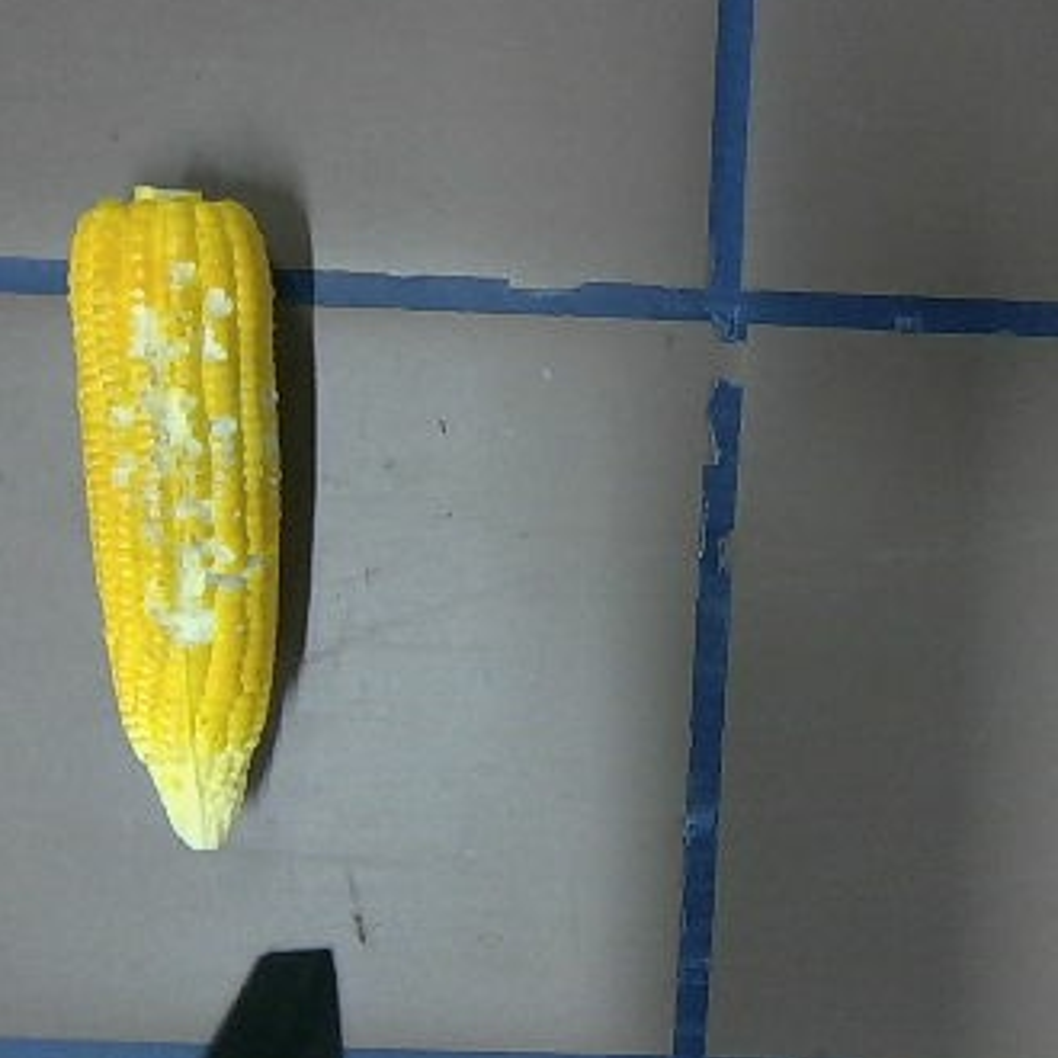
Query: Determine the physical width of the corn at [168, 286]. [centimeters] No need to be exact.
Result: roughly 5 cm
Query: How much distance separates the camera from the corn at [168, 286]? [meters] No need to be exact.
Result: Looks like 0.38 m.
